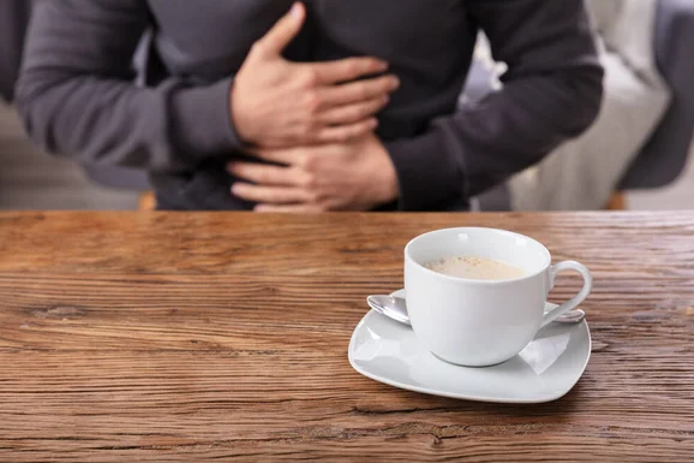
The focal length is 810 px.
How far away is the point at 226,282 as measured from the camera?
2.08ft

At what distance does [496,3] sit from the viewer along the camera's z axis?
37.6 inches

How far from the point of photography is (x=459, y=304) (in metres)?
0.47

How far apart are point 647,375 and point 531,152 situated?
1.71 ft

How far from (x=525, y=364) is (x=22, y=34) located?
7.76 ft

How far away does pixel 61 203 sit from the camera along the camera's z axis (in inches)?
104

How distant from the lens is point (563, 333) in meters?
0.54

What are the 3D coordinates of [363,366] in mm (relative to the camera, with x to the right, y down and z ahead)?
(10, 83, 497)

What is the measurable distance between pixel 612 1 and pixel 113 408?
84.5 inches

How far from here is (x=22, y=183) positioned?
2.84 meters

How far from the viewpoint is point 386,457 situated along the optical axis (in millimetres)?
425

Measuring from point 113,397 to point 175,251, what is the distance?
0.75 ft

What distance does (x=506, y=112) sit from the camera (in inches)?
38.2

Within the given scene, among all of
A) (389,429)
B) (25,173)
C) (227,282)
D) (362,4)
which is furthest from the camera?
(25,173)

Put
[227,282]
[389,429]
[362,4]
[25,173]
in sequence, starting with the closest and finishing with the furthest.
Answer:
[389,429], [227,282], [362,4], [25,173]

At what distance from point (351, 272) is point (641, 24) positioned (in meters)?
1.75

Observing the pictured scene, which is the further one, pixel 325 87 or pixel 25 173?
pixel 25 173

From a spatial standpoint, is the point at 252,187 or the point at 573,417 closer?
the point at 573,417

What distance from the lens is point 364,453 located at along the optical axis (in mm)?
427

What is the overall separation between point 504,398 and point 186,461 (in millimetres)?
178

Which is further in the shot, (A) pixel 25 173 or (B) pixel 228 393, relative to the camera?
(A) pixel 25 173

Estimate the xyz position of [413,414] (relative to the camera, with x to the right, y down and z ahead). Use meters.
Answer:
(0.04, 0.10, 0.46)

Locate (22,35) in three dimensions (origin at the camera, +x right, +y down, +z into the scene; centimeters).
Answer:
(-100, -60, 248)
